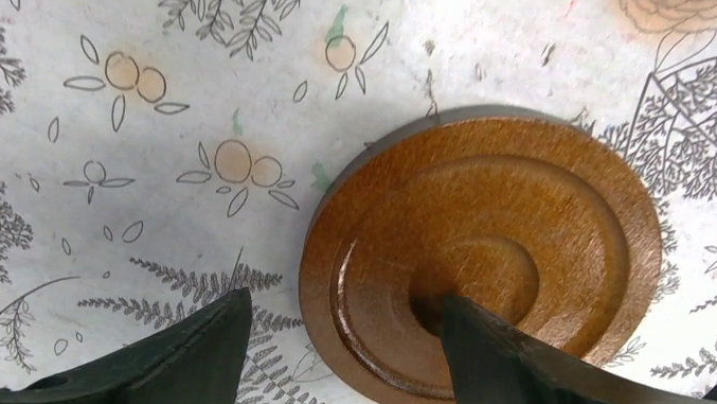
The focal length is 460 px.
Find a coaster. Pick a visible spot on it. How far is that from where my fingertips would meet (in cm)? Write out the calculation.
Where the fingertips would meet: at (346, 307), depth ≈ 14.9 cm
Coaster: at (489, 208), depth ≈ 13.0 cm
Ahead = object depth − fingertip depth = 13.0 − 14.9 = -1.9 cm
Right of the fingertips ≈ 4.1 cm
Down from the fingertips ≈ -3.1 cm
Straight-line distance = √(ahead² + right² + down²) = √((-1.9)² + 4.1² + (-3.1)²) = 5.5 cm
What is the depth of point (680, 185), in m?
0.136
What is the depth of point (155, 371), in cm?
8.1
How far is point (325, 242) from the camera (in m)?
0.132
